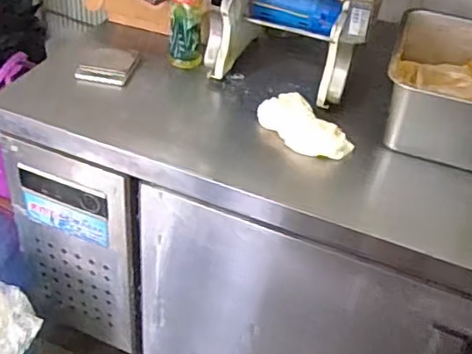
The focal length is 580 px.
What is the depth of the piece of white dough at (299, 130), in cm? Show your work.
Opposite edges: (267, 99), (340, 160)
Actual size ≈ 17.2 cm
Size in pixels = √((340 − 267)² + (160 − 99)²) = 95 px
Distance = focal length × actual size ÷ size in pixels = 580 × 17.2 ÷ 95 = 105.0 cm
